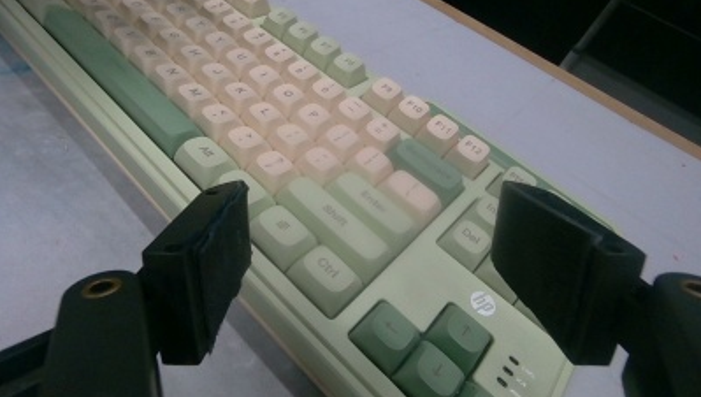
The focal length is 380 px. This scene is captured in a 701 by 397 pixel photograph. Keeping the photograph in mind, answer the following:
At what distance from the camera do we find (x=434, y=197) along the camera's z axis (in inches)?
6.63

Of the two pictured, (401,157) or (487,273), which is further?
(401,157)

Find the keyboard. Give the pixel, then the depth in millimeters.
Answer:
(304, 143), 173 millimeters

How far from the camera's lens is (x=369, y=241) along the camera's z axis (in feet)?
0.478

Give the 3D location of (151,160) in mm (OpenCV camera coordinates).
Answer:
(-82, -16, 155)

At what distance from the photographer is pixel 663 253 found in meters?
0.243

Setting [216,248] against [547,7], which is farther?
[547,7]

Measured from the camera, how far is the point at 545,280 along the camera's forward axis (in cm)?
8.4

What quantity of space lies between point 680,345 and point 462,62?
33.4 cm

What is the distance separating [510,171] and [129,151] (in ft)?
0.565

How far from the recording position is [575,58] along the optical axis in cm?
144.0

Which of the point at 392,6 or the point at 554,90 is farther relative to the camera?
the point at 392,6

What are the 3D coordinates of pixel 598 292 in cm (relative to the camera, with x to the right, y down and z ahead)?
(4.6, 1.7, 7.1)

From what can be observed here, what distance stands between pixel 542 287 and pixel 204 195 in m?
0.079

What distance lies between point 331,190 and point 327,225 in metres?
0.021

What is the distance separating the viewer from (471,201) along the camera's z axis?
0.182 metres

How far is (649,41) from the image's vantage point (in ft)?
4.263

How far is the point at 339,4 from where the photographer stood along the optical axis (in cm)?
36.8
